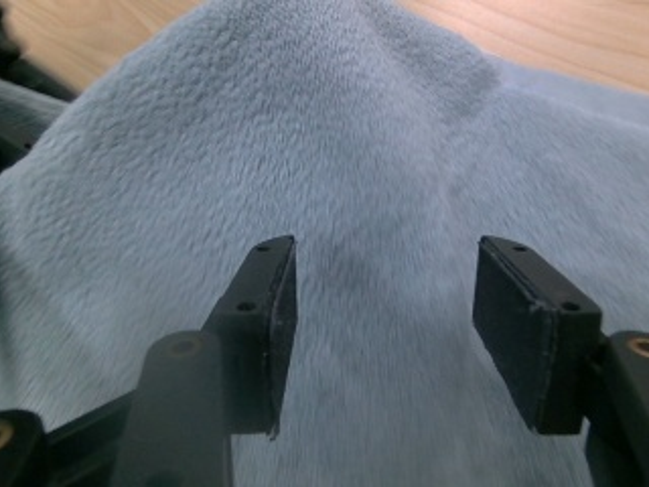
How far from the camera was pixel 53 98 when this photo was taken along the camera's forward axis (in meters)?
0.19

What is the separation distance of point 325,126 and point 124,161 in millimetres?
72

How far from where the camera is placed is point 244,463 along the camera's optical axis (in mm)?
121

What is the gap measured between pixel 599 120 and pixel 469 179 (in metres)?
0.06

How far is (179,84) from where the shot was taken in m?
0.15

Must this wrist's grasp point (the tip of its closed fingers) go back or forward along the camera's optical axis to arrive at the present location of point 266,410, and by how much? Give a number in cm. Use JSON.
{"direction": "back", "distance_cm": 3.4}

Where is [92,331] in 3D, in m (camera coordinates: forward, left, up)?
(0.154, 0.079, -0.030)

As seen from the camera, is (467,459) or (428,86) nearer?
(467,459)

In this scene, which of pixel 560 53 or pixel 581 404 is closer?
pixel 581 404

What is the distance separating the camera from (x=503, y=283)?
0.09 metres

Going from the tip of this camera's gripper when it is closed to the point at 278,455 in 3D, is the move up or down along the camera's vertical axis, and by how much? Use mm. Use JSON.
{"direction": "down", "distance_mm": 52}

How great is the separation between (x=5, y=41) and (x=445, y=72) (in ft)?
0.61

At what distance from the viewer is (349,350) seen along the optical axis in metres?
0.14

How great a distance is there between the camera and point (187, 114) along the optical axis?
0.16 meters

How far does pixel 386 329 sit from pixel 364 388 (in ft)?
0.06

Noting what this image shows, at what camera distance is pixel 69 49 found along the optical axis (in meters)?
0.27

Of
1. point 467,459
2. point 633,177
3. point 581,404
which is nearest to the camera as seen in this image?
point 581,404

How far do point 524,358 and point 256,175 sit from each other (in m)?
0.11

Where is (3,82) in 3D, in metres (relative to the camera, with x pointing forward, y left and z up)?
(0.191, 0.134, 0.067)

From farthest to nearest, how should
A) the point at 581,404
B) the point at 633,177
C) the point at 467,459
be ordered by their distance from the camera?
the point at 633,177 → the point at 467,459 → the point at 581,404

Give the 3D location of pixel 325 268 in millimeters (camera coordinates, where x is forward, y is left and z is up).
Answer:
(152, -1, -9)

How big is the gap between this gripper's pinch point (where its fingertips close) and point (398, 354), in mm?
34

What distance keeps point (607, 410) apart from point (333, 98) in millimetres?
132

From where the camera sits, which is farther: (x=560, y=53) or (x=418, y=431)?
(x=560, y=53)

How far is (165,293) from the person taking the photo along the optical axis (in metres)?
0.15

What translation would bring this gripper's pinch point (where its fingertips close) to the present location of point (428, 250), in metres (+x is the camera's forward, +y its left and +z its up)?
(0.039, -0.021, 0.004)

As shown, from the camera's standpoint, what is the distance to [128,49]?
0.25 m
